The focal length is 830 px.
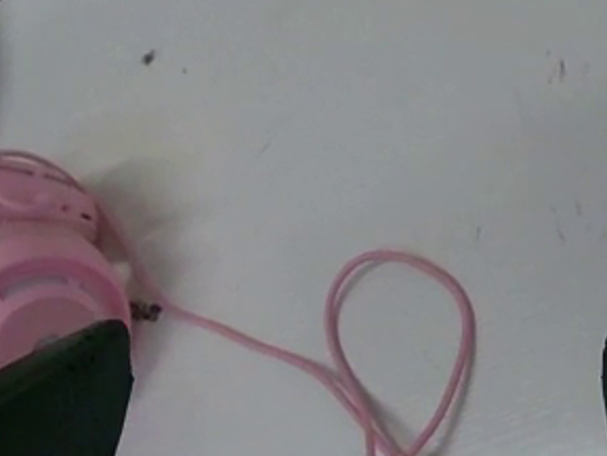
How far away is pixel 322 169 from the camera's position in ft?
1.398

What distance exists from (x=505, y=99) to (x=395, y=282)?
0.098 metres

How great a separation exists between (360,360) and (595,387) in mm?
111

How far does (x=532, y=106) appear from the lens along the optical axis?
36.4cm

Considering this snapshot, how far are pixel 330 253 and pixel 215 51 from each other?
0.541 feet

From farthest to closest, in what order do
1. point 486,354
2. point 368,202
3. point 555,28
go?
point 368,202 → point 555,28 → point 486,354

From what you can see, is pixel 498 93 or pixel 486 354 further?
pixel 498 93

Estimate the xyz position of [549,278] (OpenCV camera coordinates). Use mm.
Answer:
(103, 21, 336)

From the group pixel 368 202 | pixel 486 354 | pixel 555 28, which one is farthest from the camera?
pixel 368 202

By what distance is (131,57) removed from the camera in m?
0.549

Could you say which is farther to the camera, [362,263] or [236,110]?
[236,110]

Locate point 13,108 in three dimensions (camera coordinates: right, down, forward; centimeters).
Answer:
(-20.5, -8.5, 61.2)

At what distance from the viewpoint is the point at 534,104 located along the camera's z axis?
0.364 m

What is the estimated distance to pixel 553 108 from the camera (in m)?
0.358

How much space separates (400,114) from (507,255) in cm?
9.7

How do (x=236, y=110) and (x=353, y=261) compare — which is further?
(x=236, y=110)

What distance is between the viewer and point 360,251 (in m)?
0.397

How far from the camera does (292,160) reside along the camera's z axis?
44.0cm

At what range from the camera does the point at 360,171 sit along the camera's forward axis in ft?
1.350

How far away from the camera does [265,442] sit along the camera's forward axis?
397mm

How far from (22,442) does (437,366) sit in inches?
10.38

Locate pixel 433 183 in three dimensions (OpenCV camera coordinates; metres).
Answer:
(0.061, -0.021, 0.384)

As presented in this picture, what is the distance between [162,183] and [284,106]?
0.299 feet
